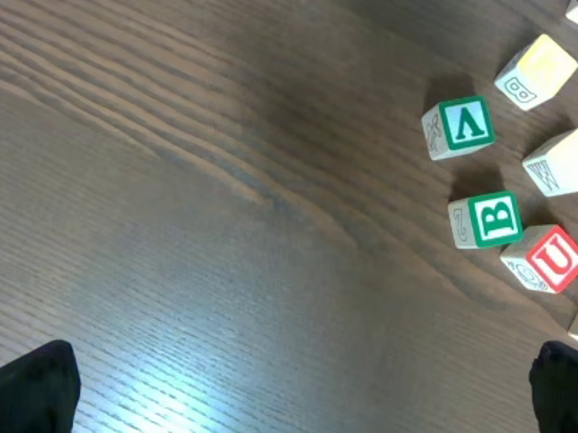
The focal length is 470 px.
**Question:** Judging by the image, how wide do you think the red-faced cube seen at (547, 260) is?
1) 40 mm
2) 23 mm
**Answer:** 1

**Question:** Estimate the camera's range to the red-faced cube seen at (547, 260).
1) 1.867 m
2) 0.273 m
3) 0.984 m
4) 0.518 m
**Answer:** 2

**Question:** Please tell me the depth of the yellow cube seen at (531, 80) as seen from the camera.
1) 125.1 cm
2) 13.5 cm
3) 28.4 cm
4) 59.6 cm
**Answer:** 3

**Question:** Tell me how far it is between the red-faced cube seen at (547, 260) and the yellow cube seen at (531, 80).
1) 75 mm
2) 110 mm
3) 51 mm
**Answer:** 2

